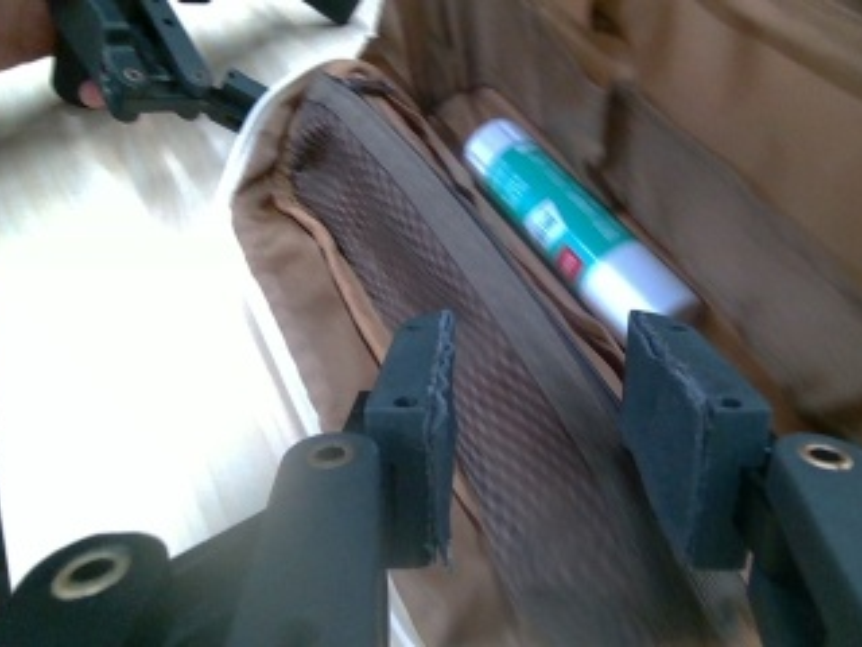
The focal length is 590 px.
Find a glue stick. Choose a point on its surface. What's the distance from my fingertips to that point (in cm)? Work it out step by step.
Where the fingertips would meet: pixel (535, 357), depth ≈ 11.2 cm
Glue stick: pixel (610, 270), depth ≈ 17.2 cm
Forward = object depth - fingertip depth = 17.2 - 11.2 = 6.0 cm
Right of the fingertips ≈ 2.7 cm
Down from the fingertips ≈ -2.2 cm
Total distance = sqrt(forward^2 + right^2 + down^2) = sqrt(6.0^2 + 2.7^2 + (-2.2)^2) = 6.9 cm
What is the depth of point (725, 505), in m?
0.074
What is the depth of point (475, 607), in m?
0.142
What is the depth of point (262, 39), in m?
0.309
